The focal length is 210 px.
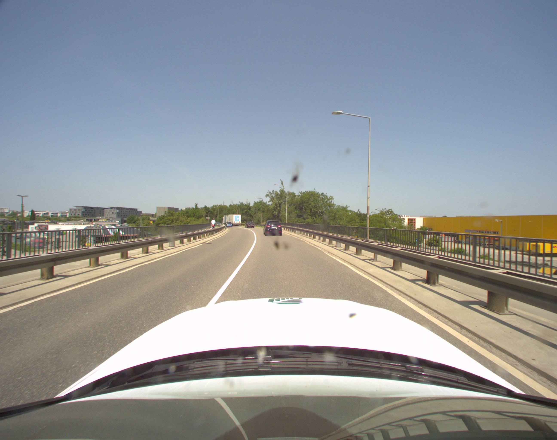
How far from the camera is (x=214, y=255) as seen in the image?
30.7 feet

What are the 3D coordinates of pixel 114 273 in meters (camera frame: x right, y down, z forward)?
(-5.09, 1.62, 6.30)

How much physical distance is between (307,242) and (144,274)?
32.0 feet

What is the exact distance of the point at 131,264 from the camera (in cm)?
740

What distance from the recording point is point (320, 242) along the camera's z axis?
543 inches

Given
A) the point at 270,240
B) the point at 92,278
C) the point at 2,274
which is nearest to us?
the point at 2,274

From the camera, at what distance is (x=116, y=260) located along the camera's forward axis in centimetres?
772

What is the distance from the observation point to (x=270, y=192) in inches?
2208

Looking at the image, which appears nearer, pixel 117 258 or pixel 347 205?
pixel 117 258

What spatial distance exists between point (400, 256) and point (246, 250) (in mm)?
7440

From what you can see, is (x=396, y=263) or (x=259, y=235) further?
(x=259, y=235)

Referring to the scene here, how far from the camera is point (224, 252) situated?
407 inches

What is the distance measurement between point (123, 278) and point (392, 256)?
7.37m

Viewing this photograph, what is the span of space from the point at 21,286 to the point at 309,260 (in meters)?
7.54

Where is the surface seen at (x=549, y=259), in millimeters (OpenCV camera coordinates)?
(6034, 915, 4711)

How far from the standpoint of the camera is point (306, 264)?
724 centimetres

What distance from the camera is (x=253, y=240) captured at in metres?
16.2

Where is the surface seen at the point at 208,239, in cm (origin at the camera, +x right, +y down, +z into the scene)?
(-606, 171, 1705)

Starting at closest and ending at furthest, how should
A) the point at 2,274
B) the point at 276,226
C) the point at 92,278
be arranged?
the point at 2,274 < the point at 92,278 < the point at 276,226

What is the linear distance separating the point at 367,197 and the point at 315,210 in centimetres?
2817

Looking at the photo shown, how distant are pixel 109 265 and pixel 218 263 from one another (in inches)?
137

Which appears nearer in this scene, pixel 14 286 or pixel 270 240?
pixel 14 286

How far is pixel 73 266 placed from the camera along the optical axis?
6.54 meters
